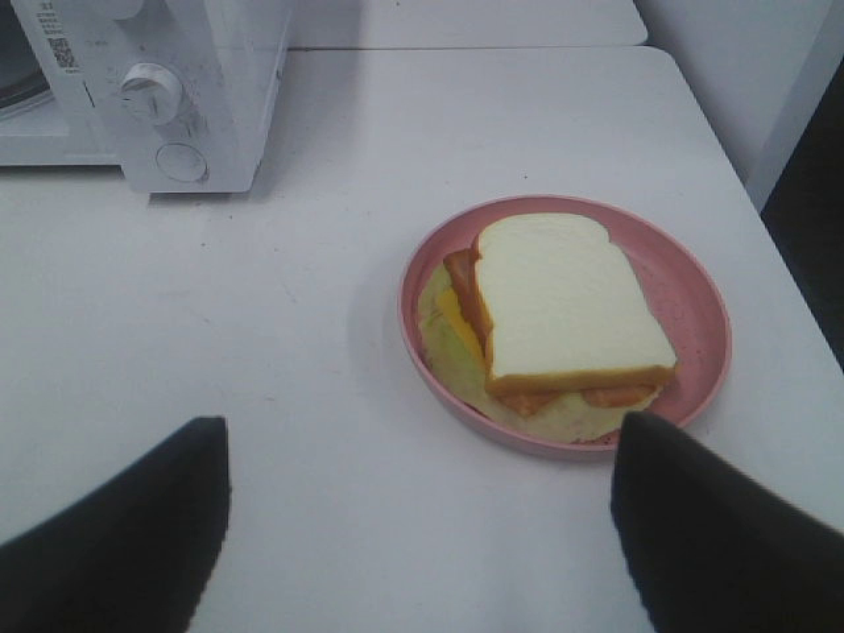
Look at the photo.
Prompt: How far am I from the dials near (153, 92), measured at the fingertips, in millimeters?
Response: 391 mm.

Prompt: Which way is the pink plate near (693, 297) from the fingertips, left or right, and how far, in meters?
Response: Right by 0.190 m.

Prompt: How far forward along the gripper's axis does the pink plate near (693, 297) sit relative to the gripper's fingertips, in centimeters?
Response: 31.1 cm.

